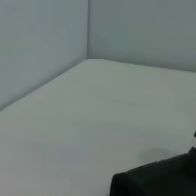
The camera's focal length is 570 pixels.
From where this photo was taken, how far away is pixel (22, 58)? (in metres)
0.792
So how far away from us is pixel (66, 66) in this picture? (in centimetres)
94.0
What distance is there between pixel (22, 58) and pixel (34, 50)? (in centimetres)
3.5
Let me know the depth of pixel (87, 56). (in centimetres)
101.8
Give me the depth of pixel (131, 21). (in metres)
0.966
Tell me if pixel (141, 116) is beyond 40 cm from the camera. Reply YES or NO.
YES
